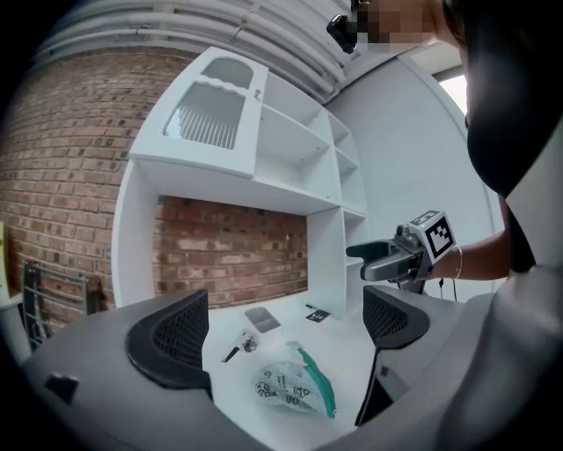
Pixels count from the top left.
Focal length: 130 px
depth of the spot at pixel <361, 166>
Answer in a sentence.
The spot at pixel <361, 166> has a depth from the camera of 891 millimetres.

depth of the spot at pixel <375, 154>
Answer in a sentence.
The spot at pixel <375, 154> has a depth from the camera of 809 millimetres.

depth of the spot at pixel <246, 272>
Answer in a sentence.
The spot at pixel <246, 272> has a depth from the camera of 598 millimetres.

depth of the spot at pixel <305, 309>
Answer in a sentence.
The spot at pixel <305, 309> has a depth from the camera of 603 millimetres.

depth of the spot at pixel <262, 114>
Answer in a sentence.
The spot at pixel <262, 114> has a depth from the camera of 425 millimetres.

